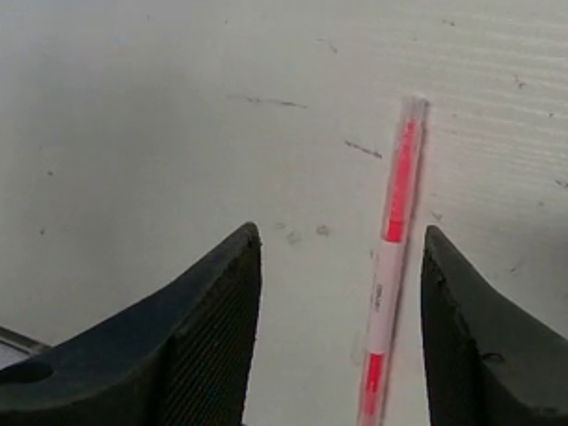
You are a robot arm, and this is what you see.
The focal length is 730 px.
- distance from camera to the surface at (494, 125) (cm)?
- 23.9 centimeters
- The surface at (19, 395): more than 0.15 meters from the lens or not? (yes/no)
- No
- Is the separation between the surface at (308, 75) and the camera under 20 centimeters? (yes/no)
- No
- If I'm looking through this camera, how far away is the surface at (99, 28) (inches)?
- 12.9 inches
